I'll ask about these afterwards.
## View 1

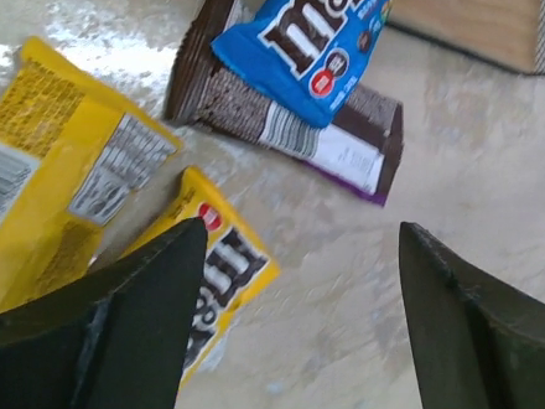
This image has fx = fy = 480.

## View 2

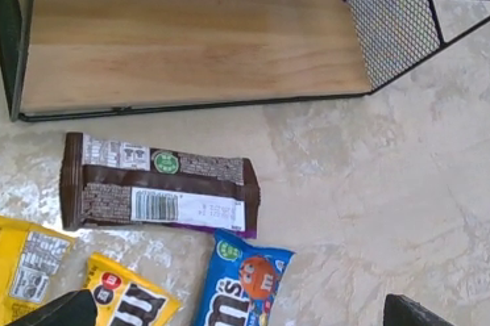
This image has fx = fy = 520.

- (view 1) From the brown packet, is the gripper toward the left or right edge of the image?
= left
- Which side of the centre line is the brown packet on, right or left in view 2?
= left
